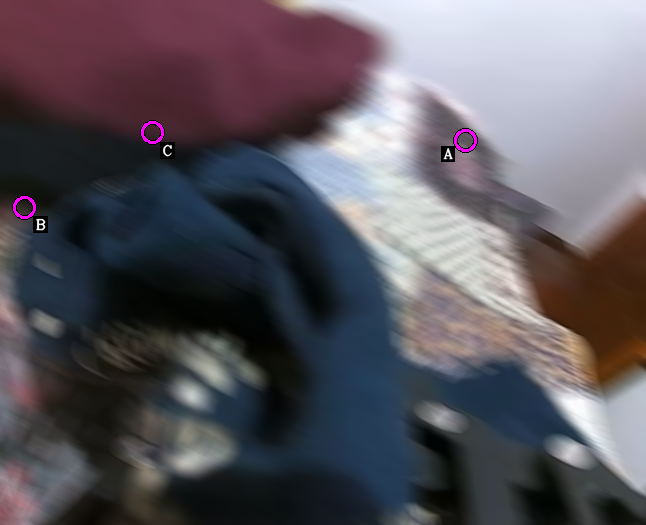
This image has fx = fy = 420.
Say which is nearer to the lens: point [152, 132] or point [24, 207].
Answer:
point [152, 132]
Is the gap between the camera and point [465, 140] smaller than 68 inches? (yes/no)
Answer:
yes
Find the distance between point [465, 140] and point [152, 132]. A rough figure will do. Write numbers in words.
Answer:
twenty-eight inches
